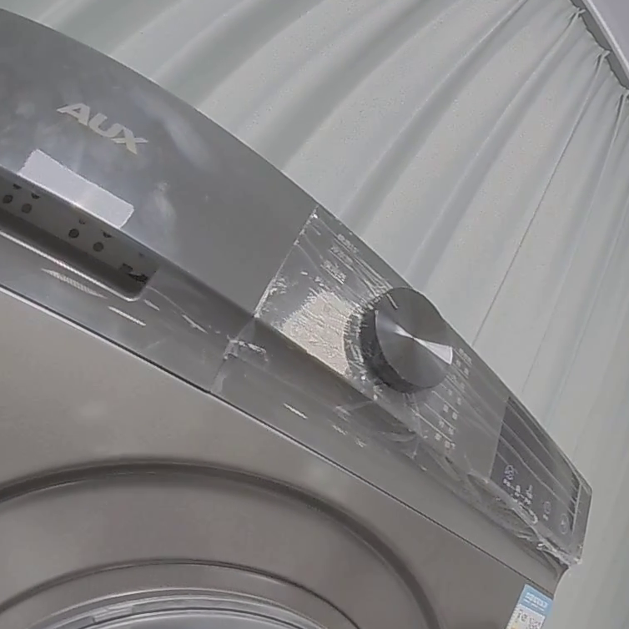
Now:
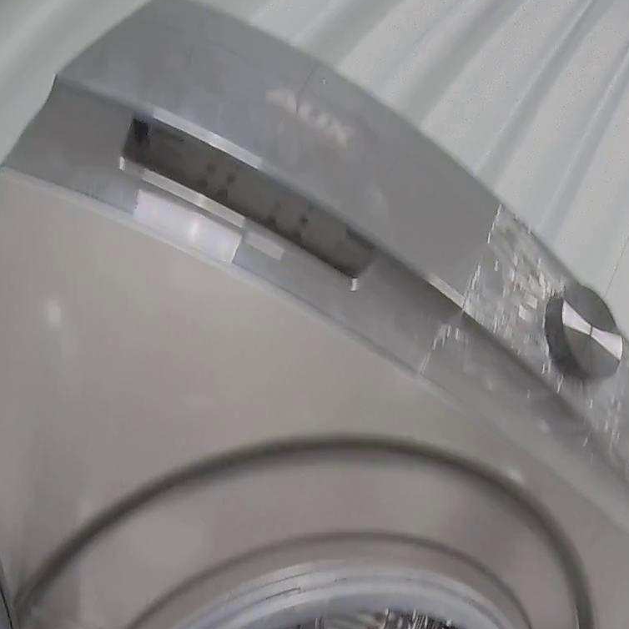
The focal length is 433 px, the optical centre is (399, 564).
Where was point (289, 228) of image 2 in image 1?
[83, 249]
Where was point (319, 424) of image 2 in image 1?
[105, 446]
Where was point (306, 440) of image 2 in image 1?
[92, 464]
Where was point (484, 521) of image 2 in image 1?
[304, 540]
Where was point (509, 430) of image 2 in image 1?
[322, 445]
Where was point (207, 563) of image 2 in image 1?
[4, 594]
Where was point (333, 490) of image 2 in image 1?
[129, 514]
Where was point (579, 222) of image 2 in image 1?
[467, 238]
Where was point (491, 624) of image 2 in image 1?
out of view
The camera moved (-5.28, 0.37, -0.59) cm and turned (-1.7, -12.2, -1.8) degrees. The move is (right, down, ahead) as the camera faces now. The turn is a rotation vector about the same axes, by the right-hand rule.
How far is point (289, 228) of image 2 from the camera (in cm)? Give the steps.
In image 1: (83, 249)
Lens distortion: too large to triangulate
Depth by eye ~ 15.4 cm
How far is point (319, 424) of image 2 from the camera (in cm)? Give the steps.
In image 1: (105, 446)
Lens distortion: too large to triangulate
Depth by eye ~ 19.0 cm
